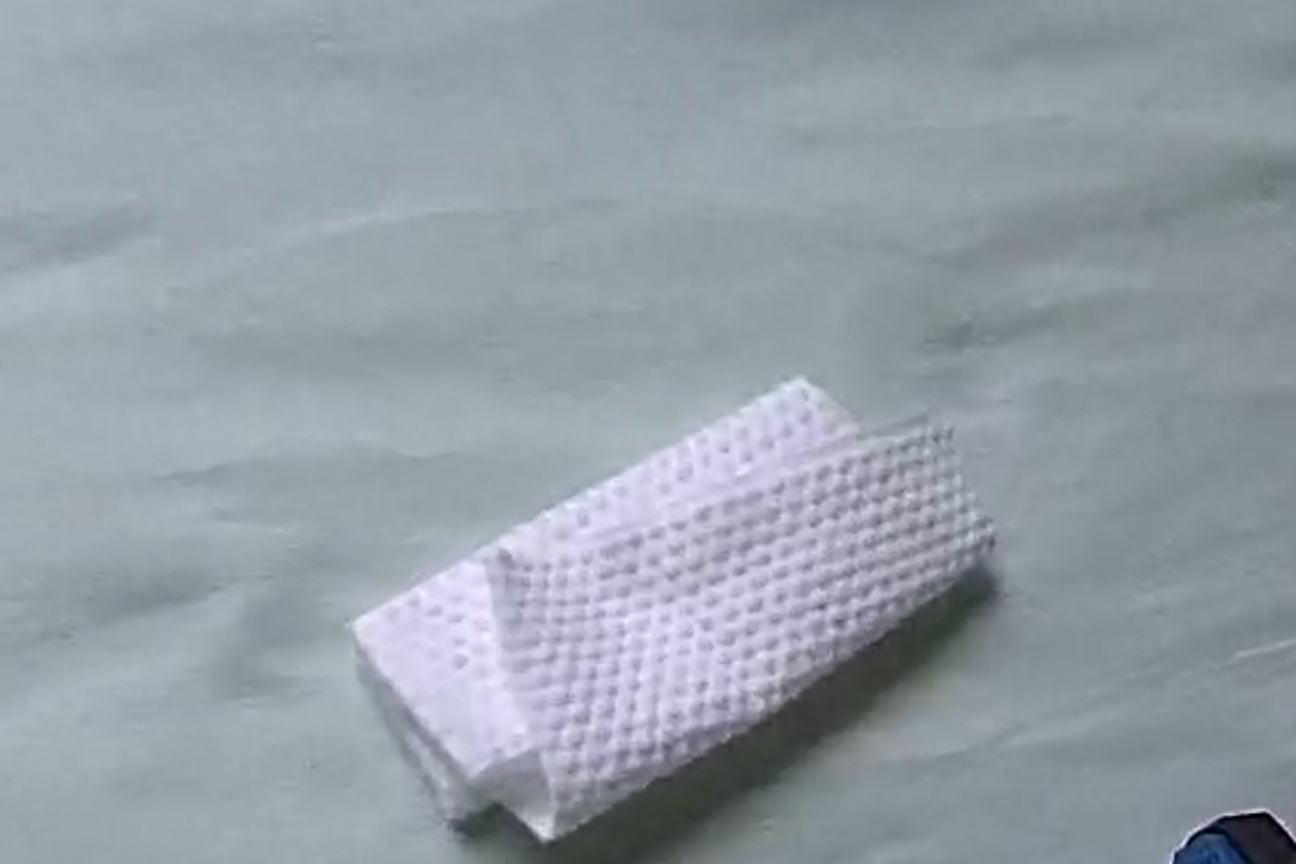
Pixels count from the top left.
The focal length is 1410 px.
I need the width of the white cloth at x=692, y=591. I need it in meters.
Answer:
0.053 meters
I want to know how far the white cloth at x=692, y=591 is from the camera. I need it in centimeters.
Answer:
25.6 centimeters
